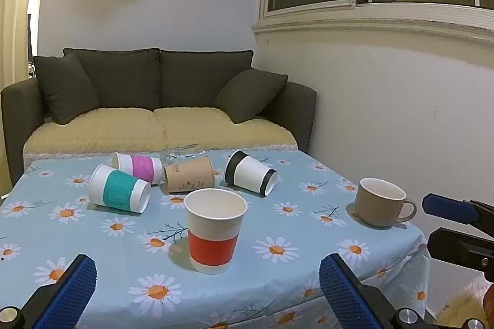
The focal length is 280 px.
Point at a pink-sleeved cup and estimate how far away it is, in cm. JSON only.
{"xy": [143, 167], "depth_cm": 52.4}
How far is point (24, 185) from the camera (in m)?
0.51
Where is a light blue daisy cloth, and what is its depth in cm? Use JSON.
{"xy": [156, 322], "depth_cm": 28.8}
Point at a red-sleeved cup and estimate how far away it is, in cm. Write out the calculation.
Pixel: (216, 212)
Opposite edges: (213, 188), (223, 271)
Size in pixels = sqrt((223 - 213)**2 + (271 - 188)**2) = 84 px
Physical size ~ 10.6 cm
Depth = focal length * physical size / size in pixels = 280 * 10.6 / 84 = 35.3 cm
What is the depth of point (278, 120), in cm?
129.3
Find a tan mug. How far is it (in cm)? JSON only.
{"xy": [379, 200], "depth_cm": 42.7}
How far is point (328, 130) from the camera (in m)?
1.12
